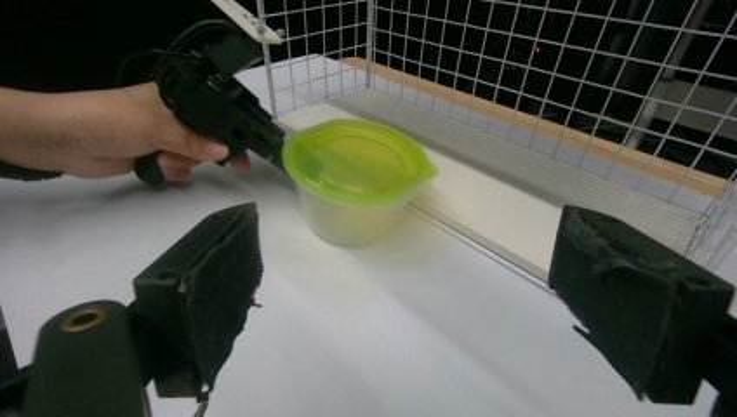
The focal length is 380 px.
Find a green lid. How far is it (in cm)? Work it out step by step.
Position in the image: (353, 160)
Opposite edges: (284, 161), (428, 161)
Size in the image = 428 − 284 = 144 px
Actual size ≈ 11.0 cm
Depth = focal length × actual size ÷ size in the image = 380 × 11.0 ÷ 144 = 29.0 cm
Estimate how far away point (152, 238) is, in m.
0.293
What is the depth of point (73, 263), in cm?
27.0
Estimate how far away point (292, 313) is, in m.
0.243
